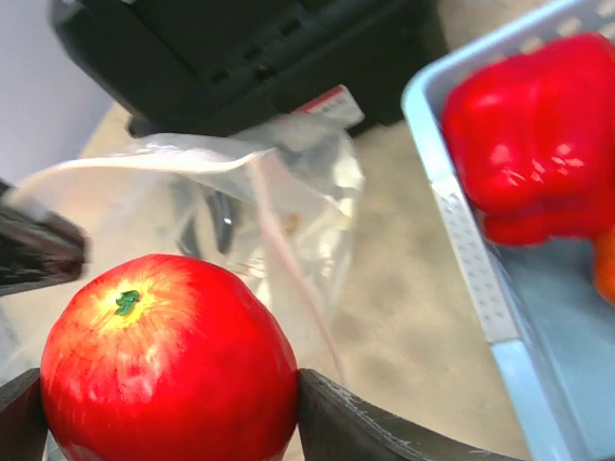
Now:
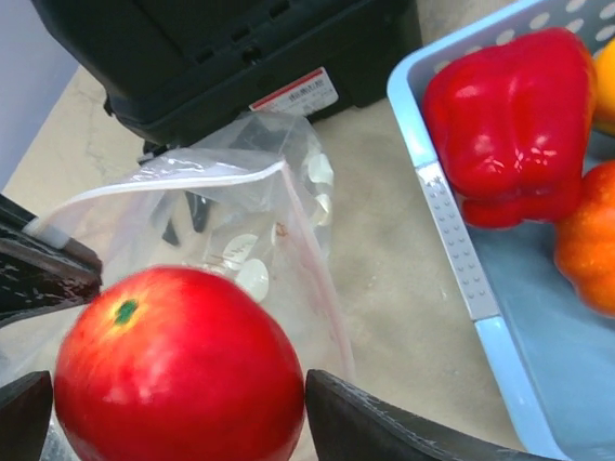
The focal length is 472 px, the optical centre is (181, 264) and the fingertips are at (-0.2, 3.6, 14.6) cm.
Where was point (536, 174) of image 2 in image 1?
[558, 186]
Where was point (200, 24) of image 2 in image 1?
[212, 45]
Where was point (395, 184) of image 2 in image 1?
[423, 203]
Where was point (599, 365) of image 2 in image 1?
out of view
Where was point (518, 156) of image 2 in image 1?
[535, 166]
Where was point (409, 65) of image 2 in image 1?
[426, 77]
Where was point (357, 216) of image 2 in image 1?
[383, 237]
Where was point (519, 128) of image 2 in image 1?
[541, 137]
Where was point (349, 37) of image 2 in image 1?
[365, 52]
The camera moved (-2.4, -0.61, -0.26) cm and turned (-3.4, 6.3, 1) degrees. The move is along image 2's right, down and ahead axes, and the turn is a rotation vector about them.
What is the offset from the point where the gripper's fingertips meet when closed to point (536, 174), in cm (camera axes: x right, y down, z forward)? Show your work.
In image 1: (558, 186)
Lens distortion: small
Without the rotation = (558, 186) rotated by (3.4, -6.3, -1) degrees = (482, 158)
Parallax in x = 482 - 536 = -54 px
Pixels from centre = 482 - 181 = 301 px
Depth = (focal length × move right - pixels from centre × move ahead) / parallax = (472 × (-2.4) - 301 × (-0.26)) / (-54) = (-1132.8 - (-78.26)) / (-54) = -1054.54 / (-54) = 19.5 cm
Right of the camera ≈ 14.9 cm
Down from the camera ≈ -3.7 cm
From the fingertips = (right, down, depth) - fingertips = (14.9, -3.7, 19.5) - (-0.2, 3.6, 14.6) = (15.1, -7.3, 4.9) cm
Between the fingers? no
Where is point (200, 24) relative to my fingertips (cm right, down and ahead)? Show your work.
In image 1: (212, 45)
Lens distortion: small
Without the rotation = (212, 45) rotated by (3.4, -6.3, -1) degrees = (156, 10)
Parallax in x = 156 - 200 = -44 px
Pixels from centre = 156 - 181 = -25 px
Depth = (focal length × move right - pixels from centre × move ahead) / parallax = (472 × (-2.4) - (-25) × (-0.26)) / (-44) = (-1132.8 - 6.5) / (-44) = -1139.3 / (-44) = 25.9 cm
Right of the camera = (x - centre x) × depth / focal length = (200 - 181) × 25.9 / 472 = 1.0 cm
Down from the camera = (y - centre y) × depth / focal length = (24 - 264) × 25.9 / 472 = -13.2 cm
From the fingertips = (right, down, depth) - fingertips = (1.0, -13.2, 25.9) - (-0.2, 3.6, 14.6) = (1.2, -16.8, 11.3) cm
Between the fingers? no
